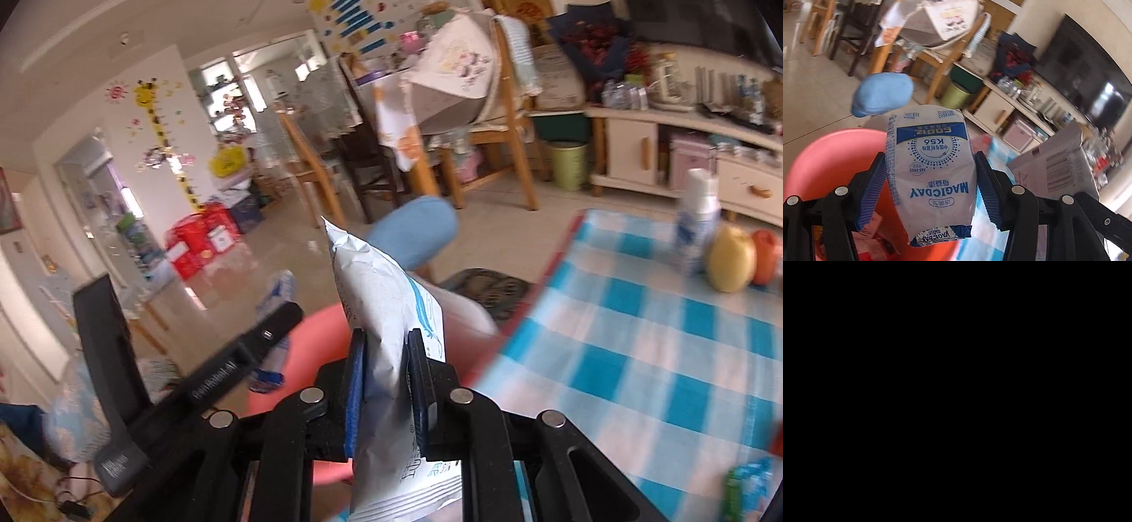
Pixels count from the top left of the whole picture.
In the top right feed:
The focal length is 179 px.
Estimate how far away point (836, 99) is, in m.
1.039
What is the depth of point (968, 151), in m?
0.111
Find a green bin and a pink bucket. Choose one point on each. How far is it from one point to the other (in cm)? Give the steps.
Green bin: at (957, 94), depth ≈ 159.9 cm
Pink bucket: at (814, 159), depth ≈ 18.3 cm
Offset across the image ≈ 42.8 cm
Depth offset = 159.9 − 18.3 = 141.6 cm
Distance = √(offset across the image² + depth offset²) = √(42.8² + 141.6²) = 147.9 cm
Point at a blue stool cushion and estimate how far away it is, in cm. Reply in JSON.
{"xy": [883, 97], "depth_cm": 50.7}
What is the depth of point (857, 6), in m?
1.135
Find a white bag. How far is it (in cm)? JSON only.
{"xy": [1055, 168], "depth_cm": 11.5}
